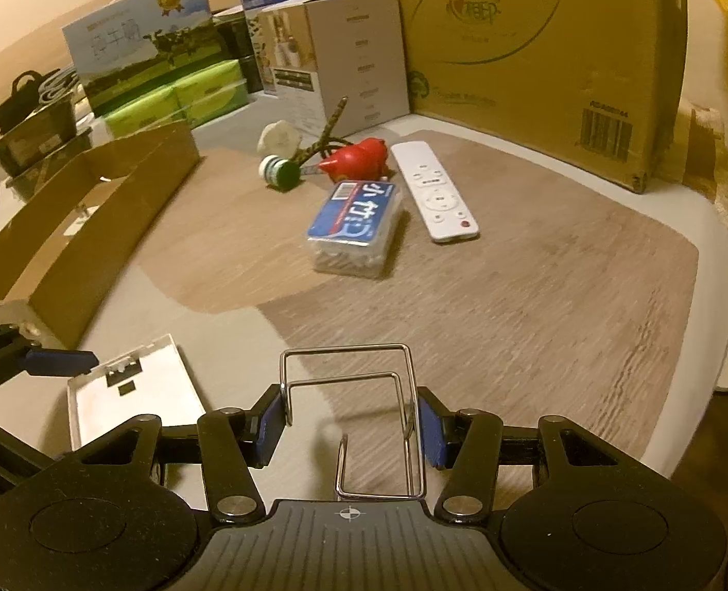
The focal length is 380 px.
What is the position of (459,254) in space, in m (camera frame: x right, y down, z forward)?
(0.070, -0.030, 0.277)

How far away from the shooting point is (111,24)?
0.428 metres

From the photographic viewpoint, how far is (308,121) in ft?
1.519

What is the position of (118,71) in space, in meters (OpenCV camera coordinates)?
(-0.428, -0.400, 0.490)

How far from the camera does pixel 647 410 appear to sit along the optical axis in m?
0.168

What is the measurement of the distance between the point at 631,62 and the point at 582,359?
26.9 cm

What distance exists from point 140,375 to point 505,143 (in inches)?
16.86

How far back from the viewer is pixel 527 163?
0.361 metres

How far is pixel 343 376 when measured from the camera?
0.216 meters

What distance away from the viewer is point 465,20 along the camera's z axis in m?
0.335

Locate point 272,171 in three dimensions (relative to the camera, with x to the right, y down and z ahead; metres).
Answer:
(-0.091, -0.124, 0.362)

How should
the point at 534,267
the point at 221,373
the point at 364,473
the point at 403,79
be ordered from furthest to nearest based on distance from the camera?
the point at 403,79 > the point at 534,267 > the point at 221,373 > the point at 364,473

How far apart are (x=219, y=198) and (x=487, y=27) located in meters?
0.347

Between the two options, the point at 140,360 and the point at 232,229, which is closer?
the point at 140,360

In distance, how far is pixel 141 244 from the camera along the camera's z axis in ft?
1.138

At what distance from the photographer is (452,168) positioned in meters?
0.366

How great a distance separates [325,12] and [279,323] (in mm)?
345

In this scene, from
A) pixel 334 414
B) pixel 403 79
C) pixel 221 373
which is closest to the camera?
pixel 334 414

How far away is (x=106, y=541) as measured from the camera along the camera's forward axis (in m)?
0.039

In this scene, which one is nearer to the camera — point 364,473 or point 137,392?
point 364,473

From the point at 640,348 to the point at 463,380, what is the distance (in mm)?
121

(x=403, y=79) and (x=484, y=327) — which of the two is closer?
(x=484, y=327)

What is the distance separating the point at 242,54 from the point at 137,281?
59.5cm
